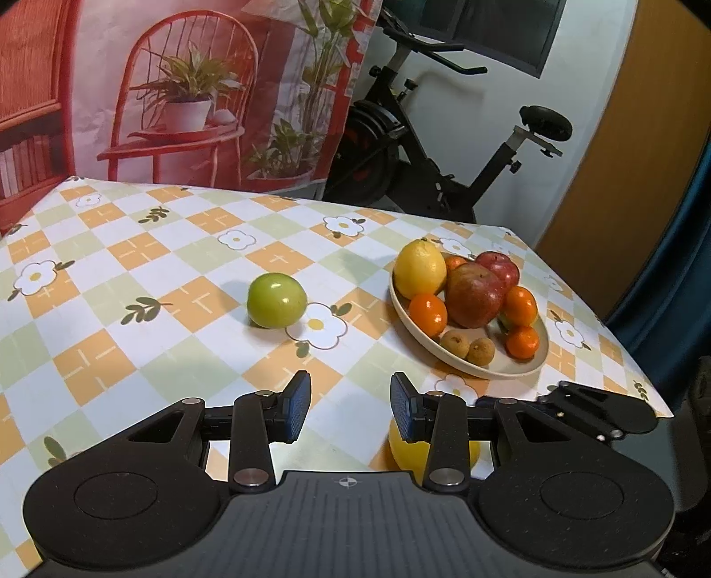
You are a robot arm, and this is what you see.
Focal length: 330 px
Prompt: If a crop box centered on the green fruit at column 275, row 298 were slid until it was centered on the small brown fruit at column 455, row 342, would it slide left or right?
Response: right

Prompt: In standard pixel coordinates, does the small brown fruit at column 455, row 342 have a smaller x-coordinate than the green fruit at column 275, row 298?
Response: no

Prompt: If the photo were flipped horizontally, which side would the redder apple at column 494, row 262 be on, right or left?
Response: left

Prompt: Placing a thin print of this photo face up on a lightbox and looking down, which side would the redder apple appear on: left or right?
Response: right

